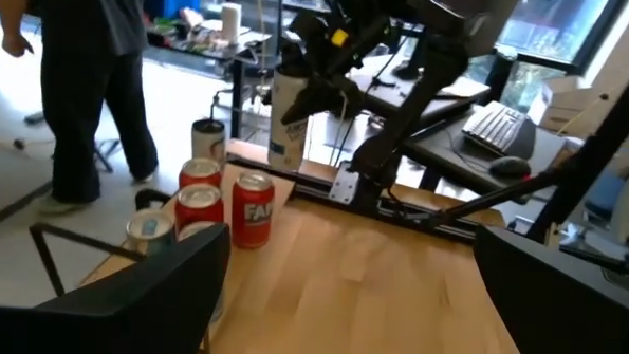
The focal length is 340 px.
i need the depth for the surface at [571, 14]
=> The camera is 115.9 inches from the surface at [571, 14].
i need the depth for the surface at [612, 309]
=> The camera is 2.4 inches from the surface at [612, 309].
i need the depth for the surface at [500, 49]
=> The camera is 93.4 inches from the surface at [500, 49].
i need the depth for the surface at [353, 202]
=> The camera is 30.2 inches from the surface at [353, 202].
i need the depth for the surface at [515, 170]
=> The camera is 34.9 inches from the surface at [515, 170].
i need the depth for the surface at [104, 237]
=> The camera is 67.1 inches from the surface at [104, 237].
